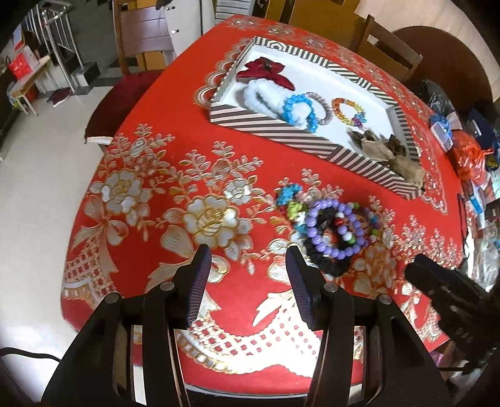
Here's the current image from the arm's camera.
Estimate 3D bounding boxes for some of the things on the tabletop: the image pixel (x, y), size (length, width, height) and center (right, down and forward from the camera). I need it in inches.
- purple beaded bracelet: [357, 240]; [2.6, 2.5, 0.9]; [3.3, 1.1, 7.1] in

